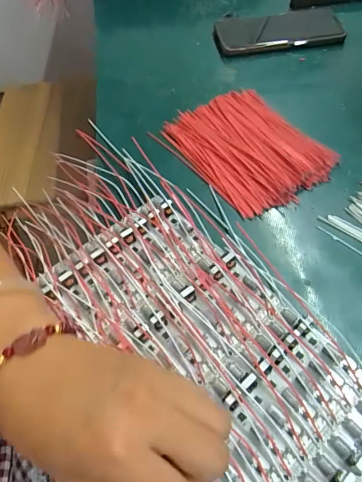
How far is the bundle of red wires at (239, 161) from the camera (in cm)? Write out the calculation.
Endpoints: (197, 107), (296, 200)
Actual size ≈ 13.7 cm
Size in the image = √((296 - 197)² + (200 - 107)²) = 136 px
Focal length ≈ 390 px
Depth = focal length × actual size / size in the image = 390 × 13.7 / 136 = 39.3 cm
